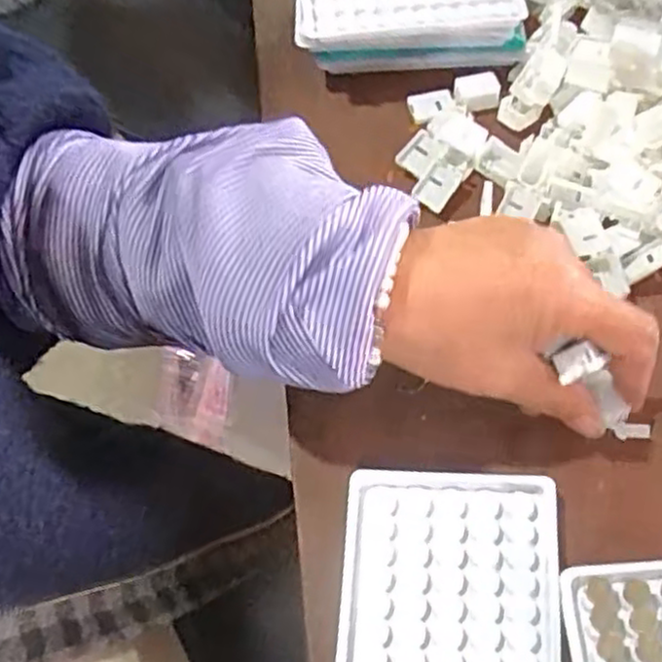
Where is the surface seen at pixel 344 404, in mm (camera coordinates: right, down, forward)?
(9, 38, 353)

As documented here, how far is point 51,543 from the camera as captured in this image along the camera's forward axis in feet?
0.864

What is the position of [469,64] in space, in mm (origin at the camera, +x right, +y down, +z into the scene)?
(91, -164, 466)

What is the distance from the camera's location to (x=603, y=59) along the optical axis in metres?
0.404

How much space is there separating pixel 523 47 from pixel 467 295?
0.235 meters

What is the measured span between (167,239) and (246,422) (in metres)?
0.553

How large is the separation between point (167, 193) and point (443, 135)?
0.586 ft

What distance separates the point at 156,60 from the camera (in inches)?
32.74

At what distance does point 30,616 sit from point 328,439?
0.143 meters

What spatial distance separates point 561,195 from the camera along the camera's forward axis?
0.387m

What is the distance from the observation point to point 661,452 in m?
0.328

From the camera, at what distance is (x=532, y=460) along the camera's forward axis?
1.087 ft

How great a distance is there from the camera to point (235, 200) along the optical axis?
0.305 m

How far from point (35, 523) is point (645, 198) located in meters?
0.319

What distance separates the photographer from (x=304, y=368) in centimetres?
30.0

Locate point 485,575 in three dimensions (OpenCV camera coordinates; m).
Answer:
(0.070, 0.109, 0.303)

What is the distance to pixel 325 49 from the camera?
45.3 centimetres

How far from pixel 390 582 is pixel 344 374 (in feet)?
0.313
